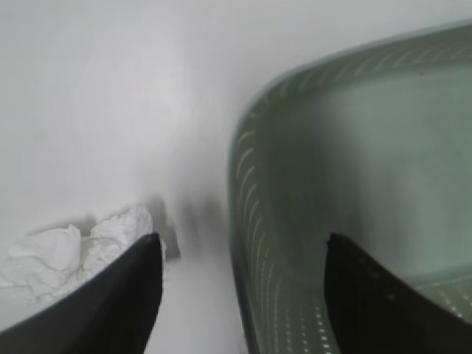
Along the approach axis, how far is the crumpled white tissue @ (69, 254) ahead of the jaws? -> 64 millimeters.
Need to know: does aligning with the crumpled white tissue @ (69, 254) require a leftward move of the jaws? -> Yes.
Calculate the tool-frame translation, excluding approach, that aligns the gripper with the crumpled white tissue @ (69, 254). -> 92 millimeters to the left, 39 millimeters down.
